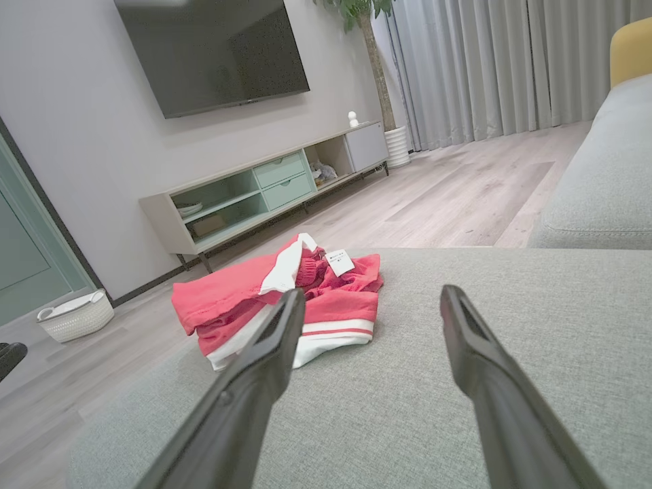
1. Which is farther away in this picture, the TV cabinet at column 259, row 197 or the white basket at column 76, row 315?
The TV cabinet.
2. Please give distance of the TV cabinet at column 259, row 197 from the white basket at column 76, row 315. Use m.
1.15 metres.
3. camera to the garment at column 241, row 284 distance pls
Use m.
0.36 metres.
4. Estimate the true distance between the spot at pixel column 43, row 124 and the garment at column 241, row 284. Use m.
2.06 metres.
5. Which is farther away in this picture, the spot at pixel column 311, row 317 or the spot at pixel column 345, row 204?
The spot at pixel column 345, row 204.
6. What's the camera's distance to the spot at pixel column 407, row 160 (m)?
3.37 metres.
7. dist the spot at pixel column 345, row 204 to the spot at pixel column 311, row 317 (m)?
2.34 metres.
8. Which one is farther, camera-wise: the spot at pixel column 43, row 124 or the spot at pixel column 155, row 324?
The spot at pixel column 43, row 124.
